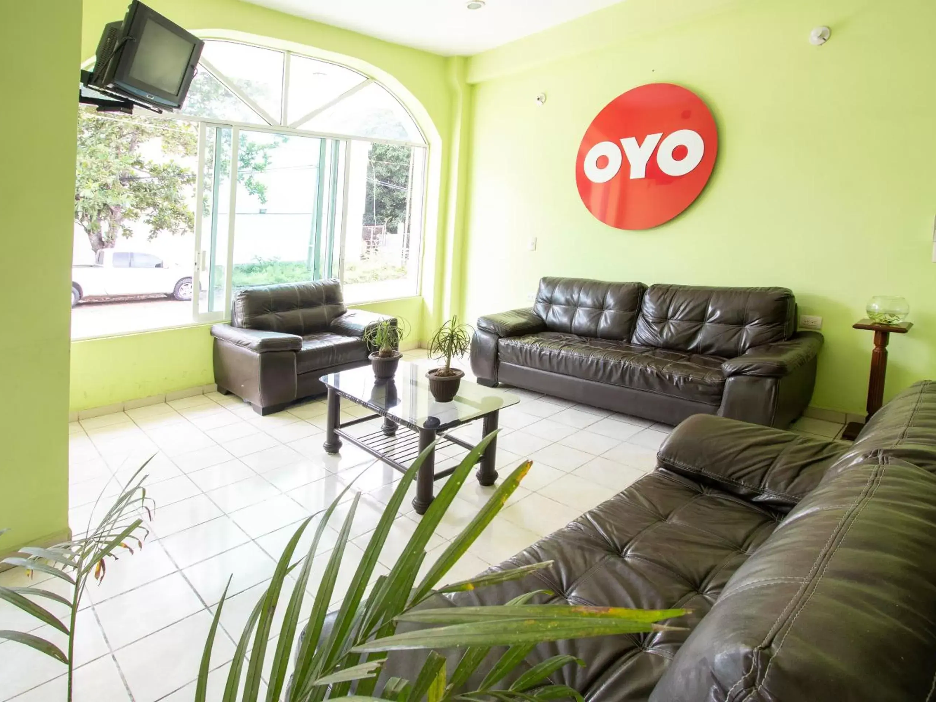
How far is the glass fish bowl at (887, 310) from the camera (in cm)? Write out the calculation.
Opposite edges: (865, 310), (909, 310)
Physical size ≈ 27.2 cm
Apparent size = 909 − 865 = 44 px
Focal length ≈ 580 px
Depth = focal length × physical size ÷ apparent size = 580 × 27.2 ÷ 44 = 358.5 cm
